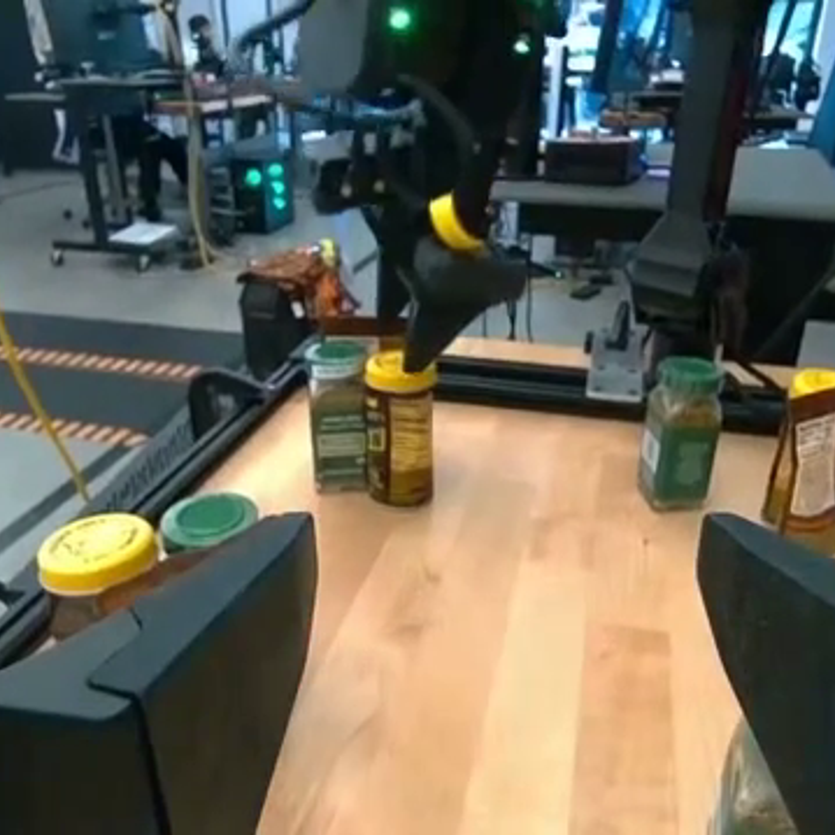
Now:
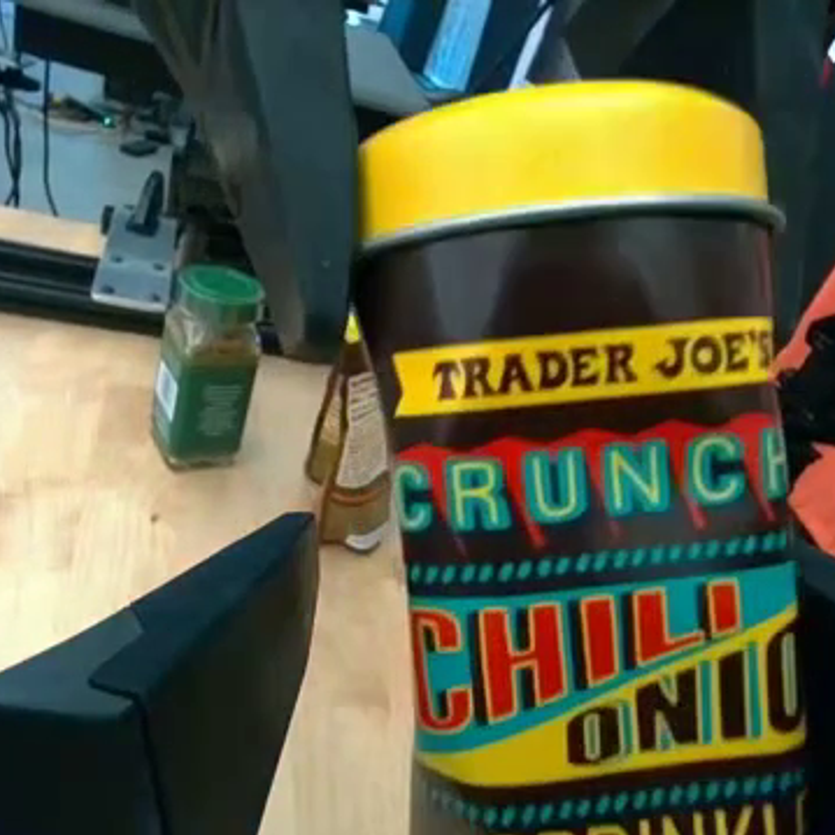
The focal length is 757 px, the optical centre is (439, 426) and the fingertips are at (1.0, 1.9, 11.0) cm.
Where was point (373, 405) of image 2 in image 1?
[820, 446]
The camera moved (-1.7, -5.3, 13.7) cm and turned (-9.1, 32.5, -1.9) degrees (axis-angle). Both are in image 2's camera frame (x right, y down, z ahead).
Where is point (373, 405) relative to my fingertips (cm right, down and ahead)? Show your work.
In image 1: (820, 446)
Lens distortion: small
With the camera's turn undone = (820, 446) rotated by (9.1, -32.5, 1.9) degrees = (364, 331)
Disparity in y = 331 - 405 = -74 px
Pixels from centre = 331 - 426 = -95 px
Depth = (focal length * move down - pixels from centre * move ahead) / disparity = (757 * (-5.3) - (-95) * 13.7) / (-74) = (-4012.1 - (-1301.5)) / (-74) = -2710.6 / (-74) = 36.6 cm
Right of the camera = (x - centre x) * depth / focal length = (373 - 439) * 36.6 / 757 = -3.2 cm
Down from the camera = (y - centre y) * depth / focal length = (405 - 426) * 36.6 / 757 = -1.0 cm
From the fingertips = (right, down, depth) - fingertips = (-3.2, -1.0, 36.6) - (1.0, 1.9, 11.0) = (-4.2, -2.9, 25.6) cm
Between the fingers? no
